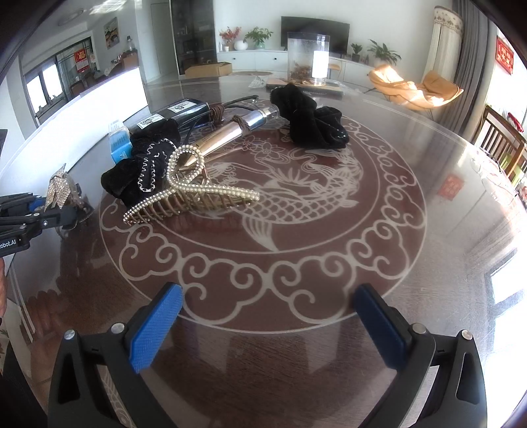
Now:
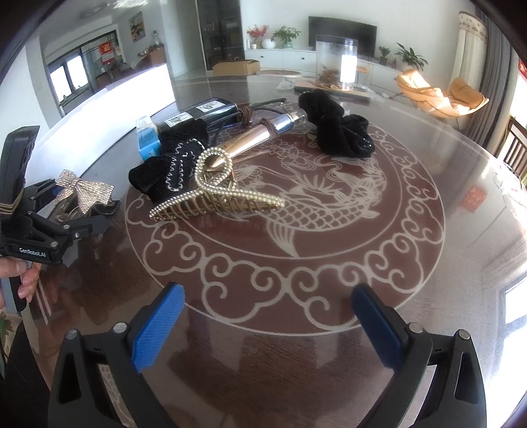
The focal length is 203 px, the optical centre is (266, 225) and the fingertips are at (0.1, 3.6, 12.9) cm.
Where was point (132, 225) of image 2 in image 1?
[107, 231]
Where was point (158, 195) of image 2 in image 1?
[131, 198]
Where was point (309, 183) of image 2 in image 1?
[283, 176]
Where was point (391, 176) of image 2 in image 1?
[368, 165]
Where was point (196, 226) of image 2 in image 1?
[171, 227]
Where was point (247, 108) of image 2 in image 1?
[219, 106]
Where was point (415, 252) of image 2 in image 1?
[398, 238]
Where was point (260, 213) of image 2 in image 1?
[235, 209]
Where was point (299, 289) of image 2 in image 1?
[281, 283]
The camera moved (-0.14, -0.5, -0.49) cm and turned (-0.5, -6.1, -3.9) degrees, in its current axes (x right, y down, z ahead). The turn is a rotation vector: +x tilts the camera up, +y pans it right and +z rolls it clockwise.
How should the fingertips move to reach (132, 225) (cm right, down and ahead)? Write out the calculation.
In image 1: (107, 231)
Lens distortion: too large to triangulate
Depth ≈ 15.9 cm
Right of the camera ≈ -12.5 cm
Down from the camera ≈ -0.1 cm
From the fingertips = (right, down, depth) − fingertips = (-12.5, -0.1, 15.9) − (0.1, 3.6, 12.9) = (-12.6, -3.7, 3.0) cm
Between the fingers? no
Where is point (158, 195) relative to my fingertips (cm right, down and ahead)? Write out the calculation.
In image 1: (131, 198)
Lens distortion: too large to triangulate
Depth ≈ 14.8 cm
Right of the camera ≈ -8.9 cm
Down from the camera ≈ -2.5 cm
From the fingertips = (right, down, depth) − fingertips = (-8.9, -2.5, 14.8) − (0.1, 3.6, 12.9) = (-9.0, -6.1, 1.9) cm
Between the fingers? no
